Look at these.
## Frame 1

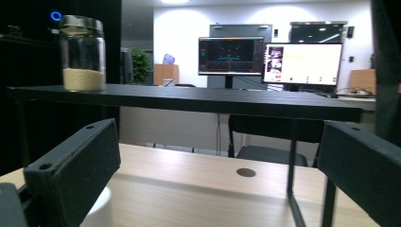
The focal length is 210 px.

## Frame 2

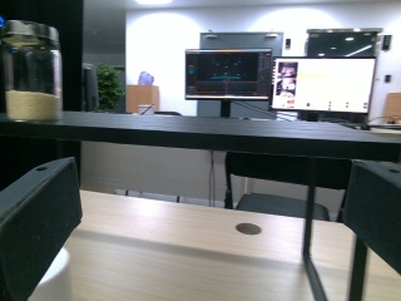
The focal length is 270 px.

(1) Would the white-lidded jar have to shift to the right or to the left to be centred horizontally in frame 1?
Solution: Right.
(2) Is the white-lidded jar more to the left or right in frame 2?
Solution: Left.
